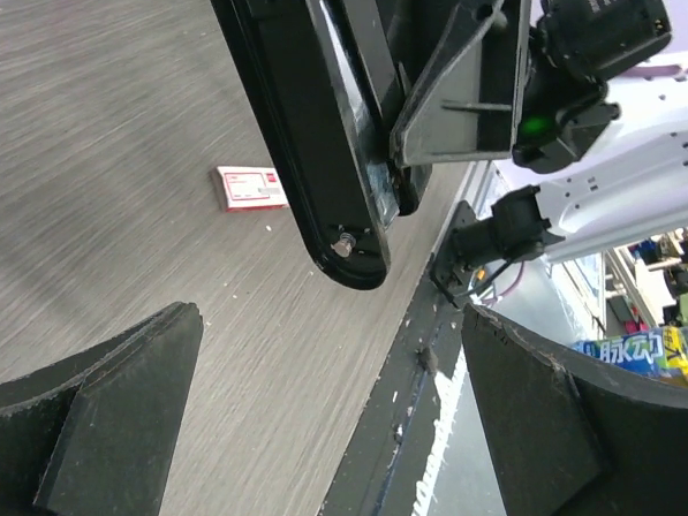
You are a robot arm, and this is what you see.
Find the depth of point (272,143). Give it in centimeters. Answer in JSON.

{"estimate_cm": 15.4}

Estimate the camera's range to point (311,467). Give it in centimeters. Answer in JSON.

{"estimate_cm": 38.0}

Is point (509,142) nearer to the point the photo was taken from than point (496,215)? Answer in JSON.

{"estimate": true}

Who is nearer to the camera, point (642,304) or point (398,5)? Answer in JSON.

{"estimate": "point (398,5)"}

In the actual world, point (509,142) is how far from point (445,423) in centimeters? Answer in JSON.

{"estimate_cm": 40.4}

